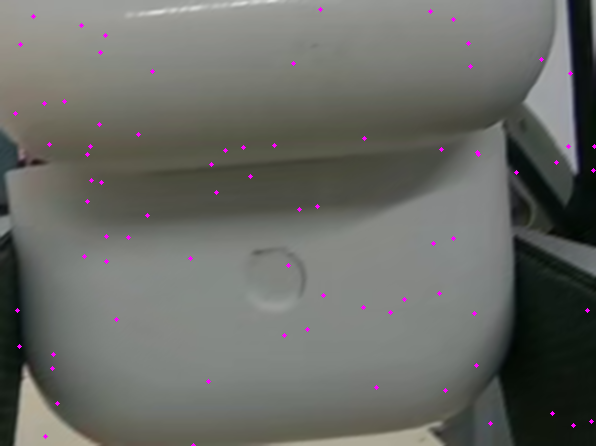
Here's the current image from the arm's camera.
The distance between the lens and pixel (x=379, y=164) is 0.086m.
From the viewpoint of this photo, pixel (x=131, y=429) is 0.087m away.
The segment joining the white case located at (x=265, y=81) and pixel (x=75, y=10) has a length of 0.018m.
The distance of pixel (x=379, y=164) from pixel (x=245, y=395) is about 0.026m.
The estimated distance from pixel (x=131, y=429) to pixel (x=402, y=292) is 0.030m.
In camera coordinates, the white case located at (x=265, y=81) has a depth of 0.076m.
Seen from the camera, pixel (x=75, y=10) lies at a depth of 0.074m.
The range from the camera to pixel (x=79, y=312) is 0.085m.
